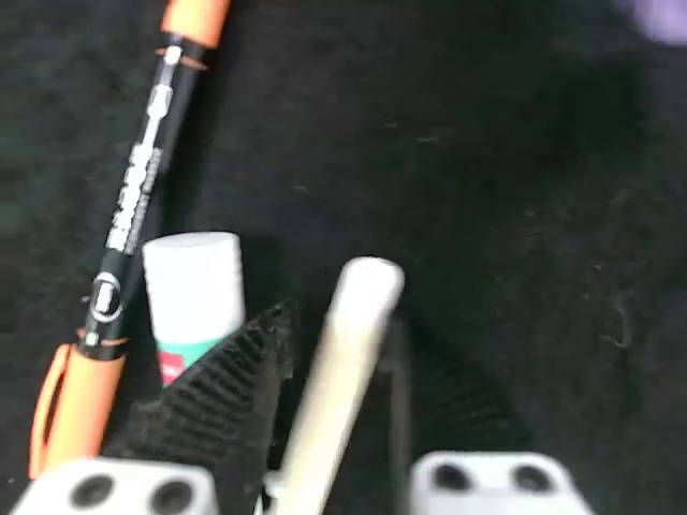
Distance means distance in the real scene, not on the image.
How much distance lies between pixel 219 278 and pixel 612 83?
0.10m

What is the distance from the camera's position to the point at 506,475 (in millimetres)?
79

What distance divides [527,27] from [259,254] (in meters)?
0.08

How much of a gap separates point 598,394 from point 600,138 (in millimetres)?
68

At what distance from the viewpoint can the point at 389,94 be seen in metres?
0.11

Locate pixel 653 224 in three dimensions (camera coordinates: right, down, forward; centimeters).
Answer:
(7.8, -0.7, 12.1)

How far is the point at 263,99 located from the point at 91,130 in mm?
41

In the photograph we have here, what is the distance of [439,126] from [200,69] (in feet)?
0.18

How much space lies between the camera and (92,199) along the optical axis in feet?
0.39

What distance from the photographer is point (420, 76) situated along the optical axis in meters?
0.11

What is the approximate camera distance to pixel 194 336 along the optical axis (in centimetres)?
11.3

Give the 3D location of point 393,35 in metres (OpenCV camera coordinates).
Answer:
(0.013, -0.048, 0.109)

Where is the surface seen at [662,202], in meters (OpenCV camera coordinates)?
(0.080, -0.012, 0.120)

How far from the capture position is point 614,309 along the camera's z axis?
0.13m

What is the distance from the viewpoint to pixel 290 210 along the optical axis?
0.12 meters

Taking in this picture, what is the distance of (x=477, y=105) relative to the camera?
11.4cm

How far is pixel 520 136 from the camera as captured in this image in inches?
4.58

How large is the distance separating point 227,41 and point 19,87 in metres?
0.05
